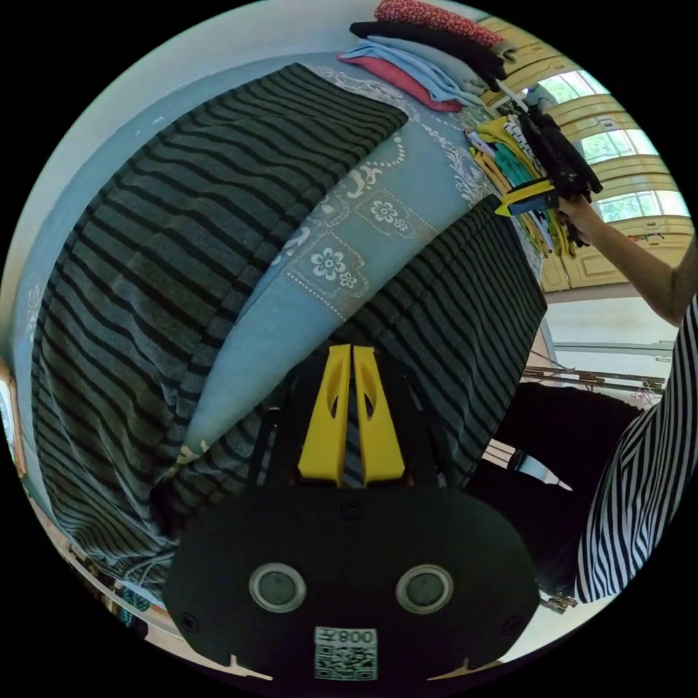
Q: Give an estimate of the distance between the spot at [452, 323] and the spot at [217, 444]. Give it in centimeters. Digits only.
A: 33.4
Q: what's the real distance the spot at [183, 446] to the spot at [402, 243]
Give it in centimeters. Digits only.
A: 37.5
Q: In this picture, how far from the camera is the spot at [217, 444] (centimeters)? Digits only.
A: 18.3
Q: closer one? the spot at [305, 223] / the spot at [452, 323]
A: spot at [305, 223]
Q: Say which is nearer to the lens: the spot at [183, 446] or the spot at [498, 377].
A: spot at [183, 446]
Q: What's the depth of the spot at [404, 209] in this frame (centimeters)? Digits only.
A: 25.3
